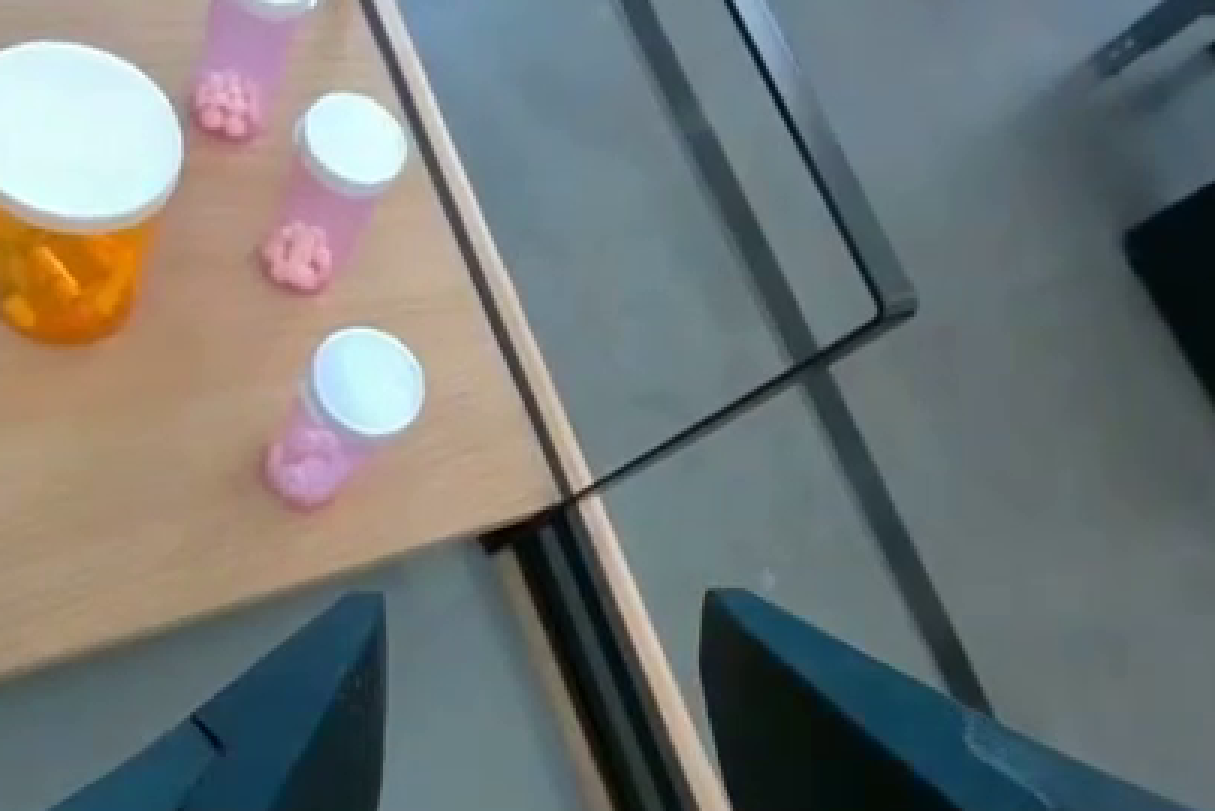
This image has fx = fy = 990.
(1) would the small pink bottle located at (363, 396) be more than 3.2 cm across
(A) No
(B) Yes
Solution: (A) No
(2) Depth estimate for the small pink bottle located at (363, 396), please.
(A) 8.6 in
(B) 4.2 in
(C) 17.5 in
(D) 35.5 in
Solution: (A) 8.6 in
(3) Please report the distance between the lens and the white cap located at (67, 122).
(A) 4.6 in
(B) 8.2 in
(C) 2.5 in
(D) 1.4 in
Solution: (B) 8.2 in
